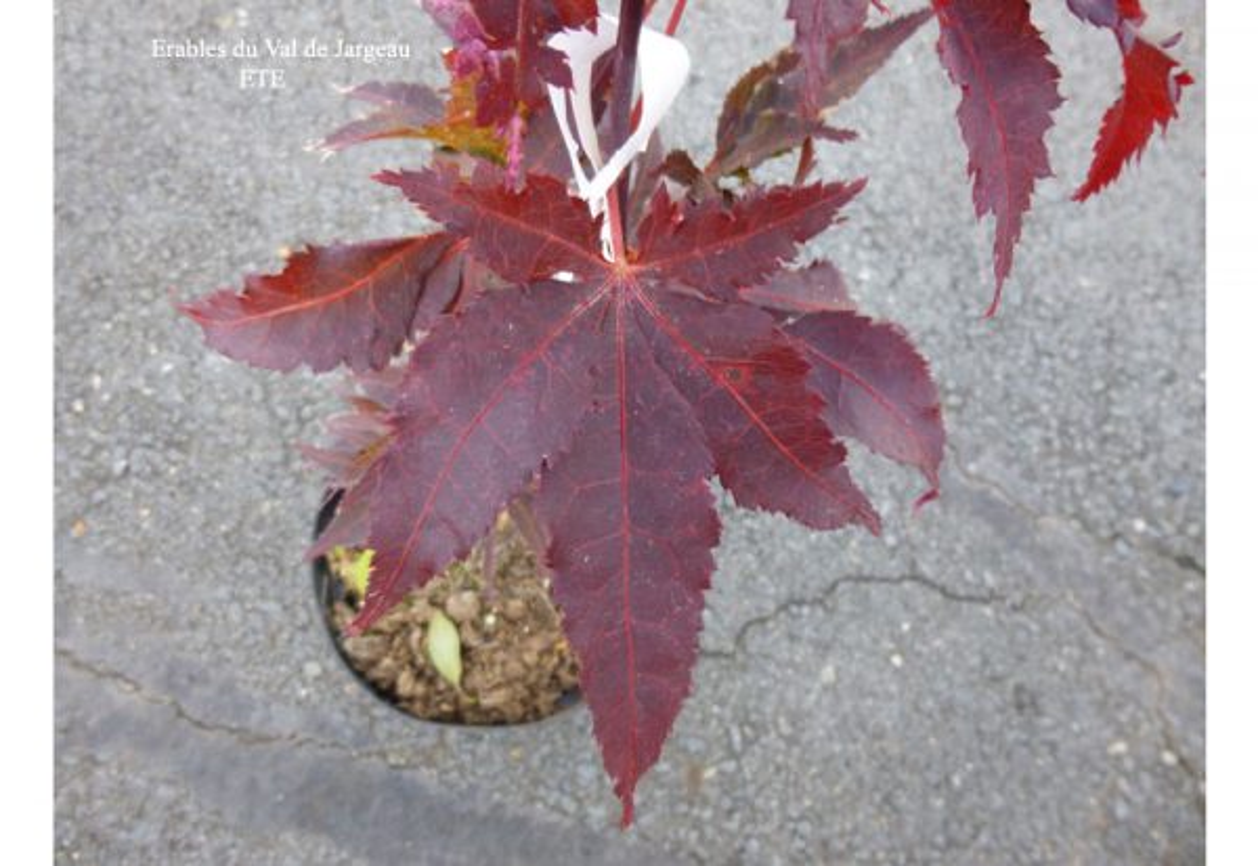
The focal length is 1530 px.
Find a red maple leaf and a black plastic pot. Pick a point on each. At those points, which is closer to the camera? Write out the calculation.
Red maple leaf: pixel (623, 422), depth ≈ 32.5 cm
Black plastic pot: pixel (336, 594), depth ≈ 50.7 cm
Comparison: 32.5 < 50.7
Answer: red maple leaf
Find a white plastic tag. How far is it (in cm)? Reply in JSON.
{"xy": [655, 103], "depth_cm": 33.7}
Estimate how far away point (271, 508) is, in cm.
53.8
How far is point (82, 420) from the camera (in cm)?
53.8
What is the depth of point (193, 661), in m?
0.52
